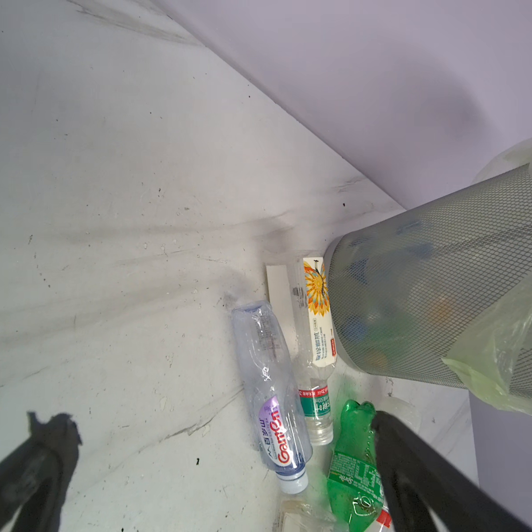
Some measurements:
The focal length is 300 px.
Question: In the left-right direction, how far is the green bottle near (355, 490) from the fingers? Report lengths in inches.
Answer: right 5.7

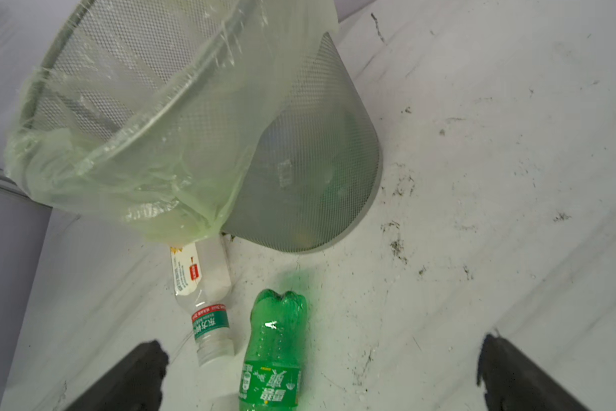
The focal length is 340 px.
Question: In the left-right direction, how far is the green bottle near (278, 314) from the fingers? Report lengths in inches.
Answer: left 1.7

